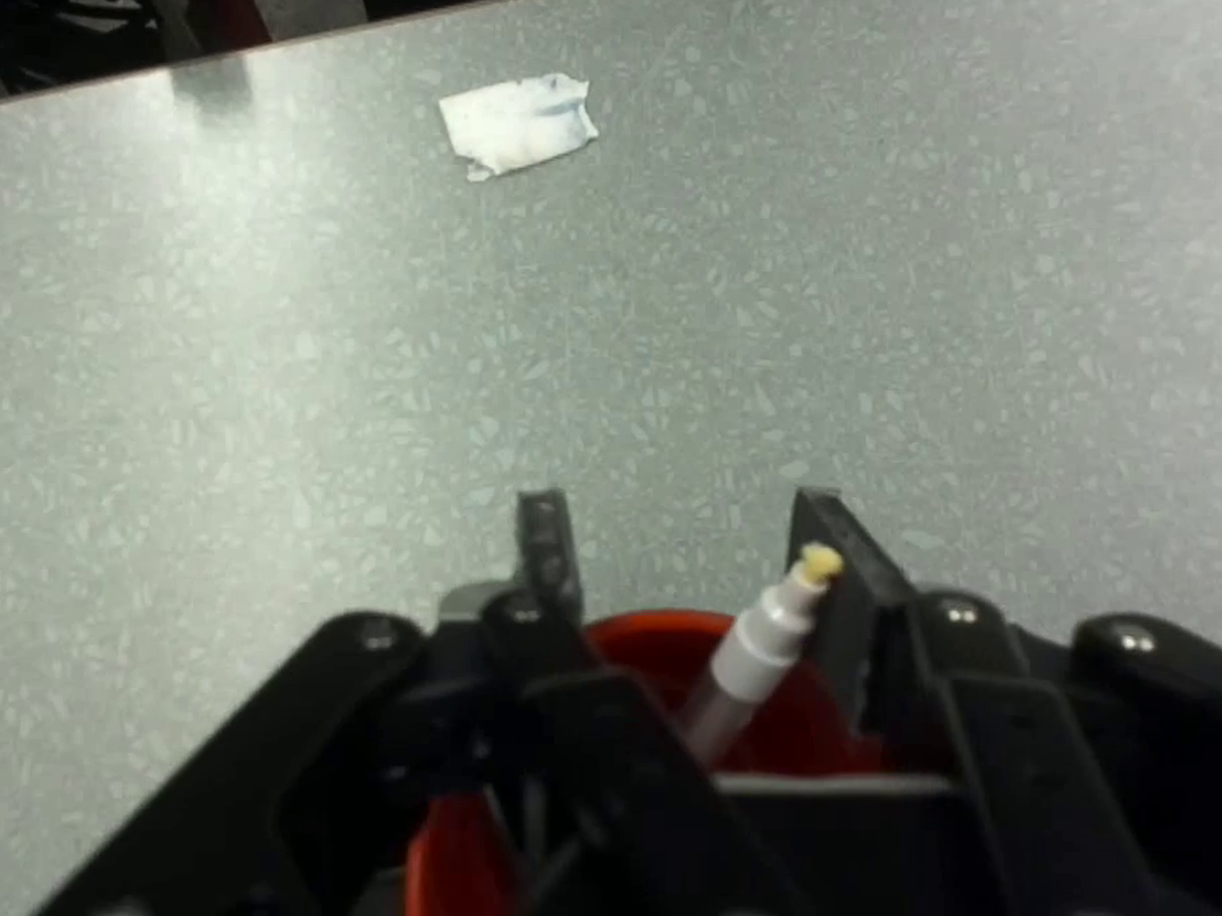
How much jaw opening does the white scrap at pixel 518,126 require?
I'd estimate 25 millimeters.
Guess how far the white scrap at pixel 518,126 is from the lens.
The depth is 270 millimeters.
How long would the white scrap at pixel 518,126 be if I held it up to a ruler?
Roughly 39 millimeters.
